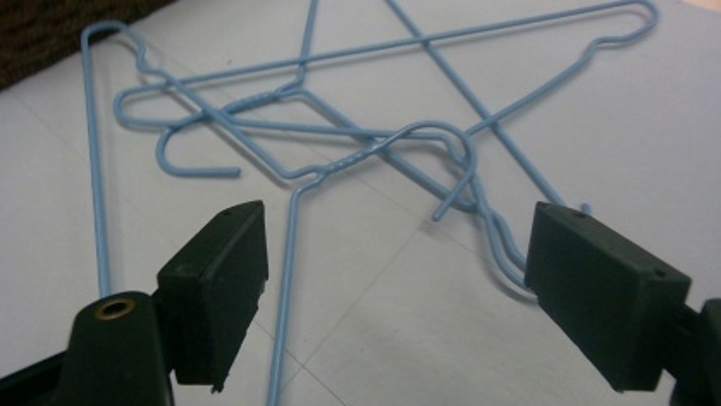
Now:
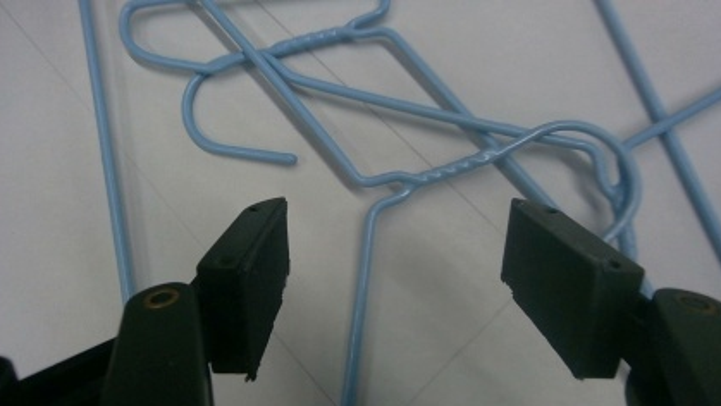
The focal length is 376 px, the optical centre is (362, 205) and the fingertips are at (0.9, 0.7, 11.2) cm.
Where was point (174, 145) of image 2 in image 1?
[149, 176]
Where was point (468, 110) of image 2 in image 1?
[359, 127]
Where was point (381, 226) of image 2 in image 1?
[303, 207]
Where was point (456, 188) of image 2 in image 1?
[358, 177]
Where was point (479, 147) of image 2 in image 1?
[369, 148]
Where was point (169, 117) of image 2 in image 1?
[146, 159]
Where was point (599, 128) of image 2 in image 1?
[446, 123]
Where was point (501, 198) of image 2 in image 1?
[390, 179]
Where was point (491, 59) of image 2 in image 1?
[371, 97]
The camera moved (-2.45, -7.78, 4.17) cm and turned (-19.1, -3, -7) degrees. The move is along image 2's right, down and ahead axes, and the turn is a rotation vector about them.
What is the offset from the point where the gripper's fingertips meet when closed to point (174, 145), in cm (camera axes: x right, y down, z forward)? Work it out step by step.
Same point in image 1: (149, 176)
Lens distortion: small
Without the rotation = (149, 176) rotated by (19.1, 3, 7) degrees = (169, 17)
Disparity in y = 17 - 145 = -128 px
Pixels from centre = 17 - 205 = -188 px
Depth = (focal length * move down - pixels from centre * move ahead) / disparity = (376 * (-7.78) - (-188) * 4.17) / (-128) = (-2925.28 - (-783.96)) / (-128) = -2141.32 / (-128) = 16.7 cm
Right of the camera = (x - centre x) * depth / focal length = (174 - 362) * 16.7 / 376 = -8.3 cm
Down from the camera = (y - centre y) * depth / focal length = (145 - 205) * 16.7 / 376 = -2.7 cm
Offset = (right, down, depth) - fingertips = (-8.3, -2.7, 16.7) - (0.9, 0.7, 11.2) = (-9.2, -3.4, 5.5) cm
Between the fingers? no
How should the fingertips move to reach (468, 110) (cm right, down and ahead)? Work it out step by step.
Same point in image 1: (359, 127)
Lens distortion: small
Without the rotation = (359, 127) rotated by (19.1, 3, 7) degrees = (399, -18)
Disparity in y = -18 - 110 = -128 px
Pixels from centre = -18 - 205 = -223 px
Depth = (focal length * move down - pixels from centre * move ahead) / disparity = (376 * (-7.78) - (-223) * 4.17) / (-128) = (-2925.28 - (-929.91)) / (-128) = -1995.37 / (-128) = 15.6 cm
Right of the camera = (x - centre x) * depth / focal length = (468 - 362) * 15.6 / 376 = 4.4 cm
Down from the camera = (y - centre y) * depth / focal length = (110 - 205) * 15.6 / 376 = -3.9 cm
Offset = (right, down, depth) - fingertips = (4.4, -3.9, 15.6) - (0.9, 0.7, 11.2) = (3.5, -4.6, 4.4) cm
Between the fingers? no
